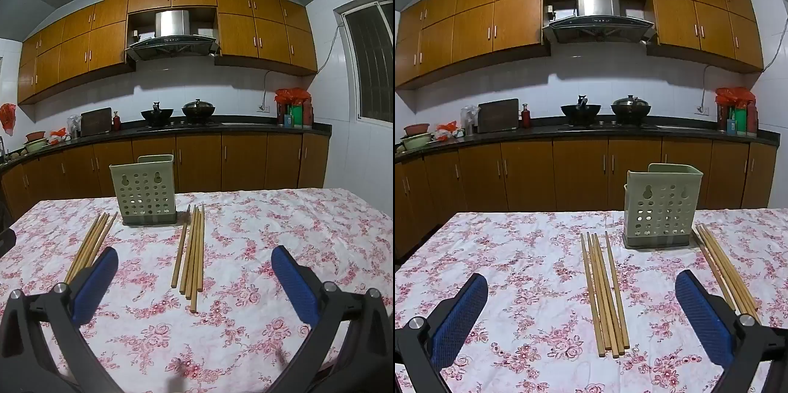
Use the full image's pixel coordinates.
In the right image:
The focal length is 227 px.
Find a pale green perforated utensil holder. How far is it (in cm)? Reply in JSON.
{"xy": [662, 211], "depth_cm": 37.5}
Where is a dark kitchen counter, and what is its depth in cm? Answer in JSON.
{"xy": [619, 129], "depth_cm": 151.3}
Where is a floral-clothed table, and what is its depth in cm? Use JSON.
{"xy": [516, 337], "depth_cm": 22.9}
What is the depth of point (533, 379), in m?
0.177
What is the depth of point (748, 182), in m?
1.522
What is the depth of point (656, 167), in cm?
40.1
